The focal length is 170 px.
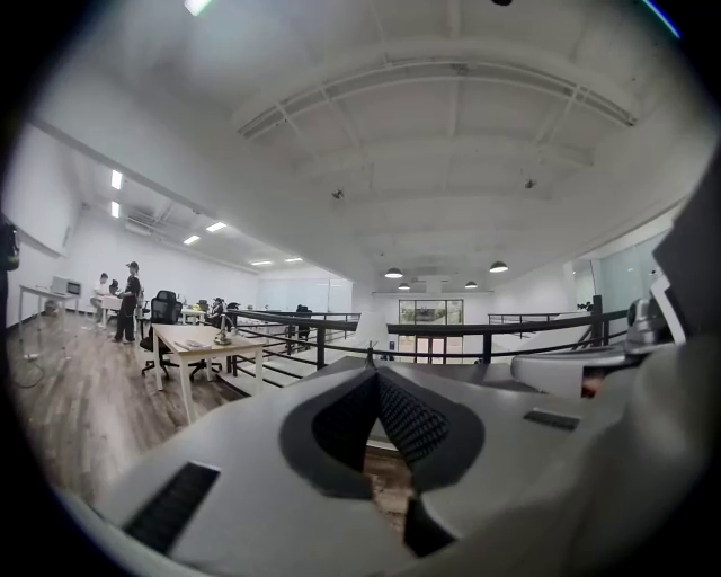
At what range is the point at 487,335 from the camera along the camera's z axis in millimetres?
1125

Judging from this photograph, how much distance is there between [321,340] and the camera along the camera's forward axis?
4.711 ft
